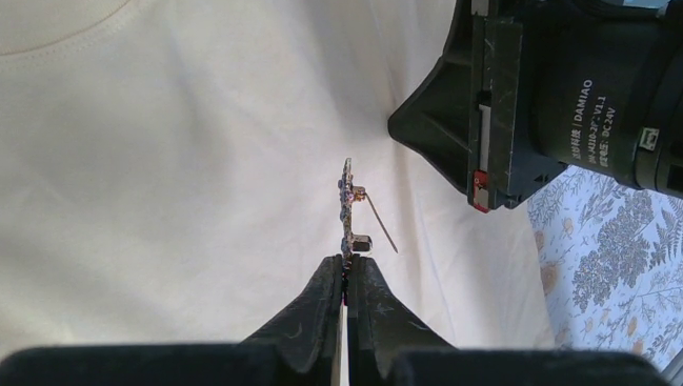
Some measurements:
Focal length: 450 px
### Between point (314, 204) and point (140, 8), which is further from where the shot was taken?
point (314, 204)

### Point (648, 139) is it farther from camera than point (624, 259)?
no

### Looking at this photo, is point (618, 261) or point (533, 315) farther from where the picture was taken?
point (618, 261)

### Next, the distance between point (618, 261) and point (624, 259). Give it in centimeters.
1.2cm

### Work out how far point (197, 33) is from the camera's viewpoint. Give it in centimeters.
20.7cm

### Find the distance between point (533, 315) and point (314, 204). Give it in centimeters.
23.4cm

